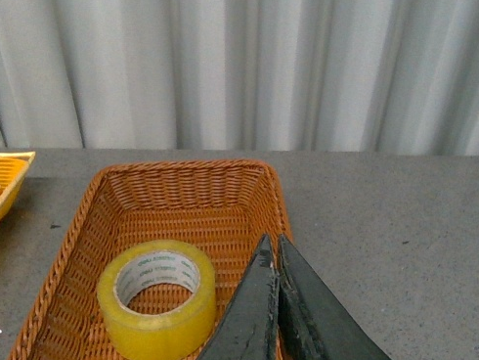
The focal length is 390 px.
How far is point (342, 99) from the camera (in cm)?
68.0
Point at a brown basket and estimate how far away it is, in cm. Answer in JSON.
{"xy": [216, 205], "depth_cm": 54.8}
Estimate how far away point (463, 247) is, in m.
0.500
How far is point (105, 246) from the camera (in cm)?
47.0
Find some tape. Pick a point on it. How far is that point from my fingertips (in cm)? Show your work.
Where the fingertips would meet: at (261, 244), depth ≈ 10.0 cm
Tape: at (162, 337), depth ≈ 33.1 cm
Ahead = object depth - fingertip depth = 33.1 - 10.0 = 23.1 cm
Right of the fingertips ≈ -6.6 cm
Down from the fingertips ≈ 13.3 cm
Straight-line distance = √(ahead² + right² + down²) = √(23.1² + (-6.6)² + 13.3²) = 27.5 cm
